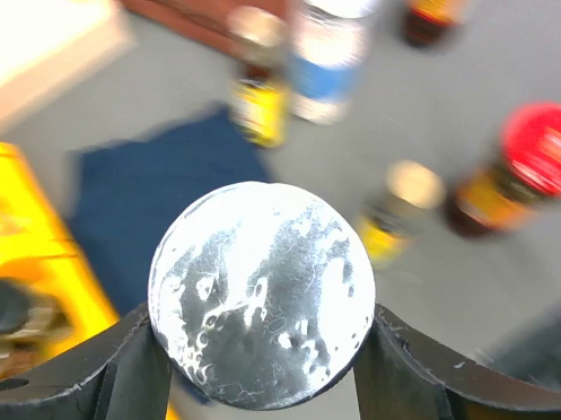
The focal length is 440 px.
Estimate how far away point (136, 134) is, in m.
0.46
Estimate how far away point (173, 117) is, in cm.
46.3
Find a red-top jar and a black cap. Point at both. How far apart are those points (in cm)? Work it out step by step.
Red-top jar: at (552, 159), depth ≈ 29.8 cm
Black cap: at (5, 303), depth ≈ 30.3 cm
Offset in the image plane ≈ 38.9 cm
Depth offset = 30.3 - 29.8 = 0.5 cm
Straight-line distance = √(offset in the image plane² + depth offset²) = √(38.9² + 0.5²) = 38.9 cm
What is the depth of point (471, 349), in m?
0.40
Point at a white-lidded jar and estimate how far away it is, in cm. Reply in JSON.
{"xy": [334, 6], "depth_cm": 32.0}
